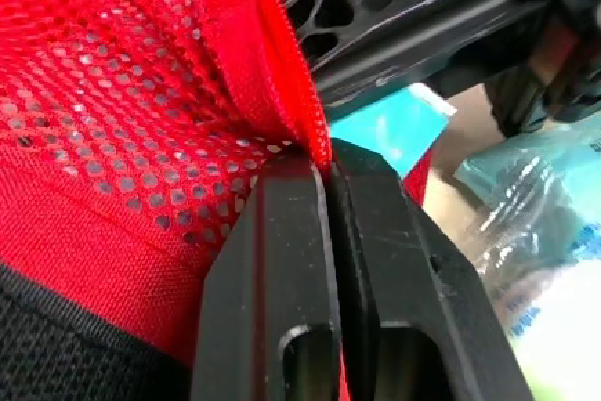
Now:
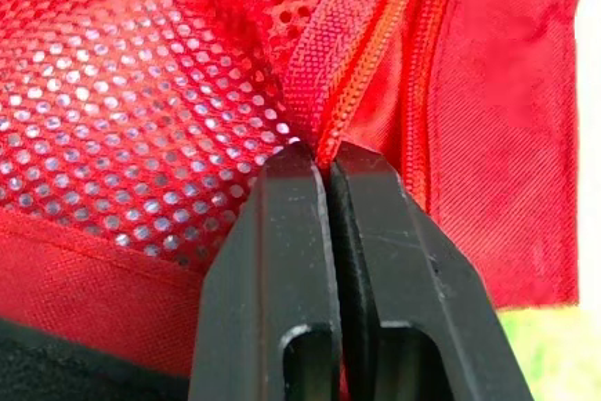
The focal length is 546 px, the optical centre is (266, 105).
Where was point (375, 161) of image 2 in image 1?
on the gripper
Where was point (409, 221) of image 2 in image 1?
on the gripper
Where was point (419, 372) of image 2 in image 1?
on the gripper
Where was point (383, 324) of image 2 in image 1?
on the gripper
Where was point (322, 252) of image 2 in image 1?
on the gripper
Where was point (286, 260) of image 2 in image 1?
on the gripper
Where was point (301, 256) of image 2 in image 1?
on the gripper
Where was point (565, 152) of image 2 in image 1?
hidden
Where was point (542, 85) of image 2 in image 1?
hidden
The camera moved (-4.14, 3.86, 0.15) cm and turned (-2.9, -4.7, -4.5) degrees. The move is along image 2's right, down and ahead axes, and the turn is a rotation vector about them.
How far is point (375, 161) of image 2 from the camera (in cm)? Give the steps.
Same point in image 1: it moves with the camera, so can't triangulate
Estimated depth ≈ 7.9 cm
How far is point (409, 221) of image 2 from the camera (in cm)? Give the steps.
Same point in image 1: it moves with the camera, so can't triangulate
Estimated depth ≈ 6.8 cm
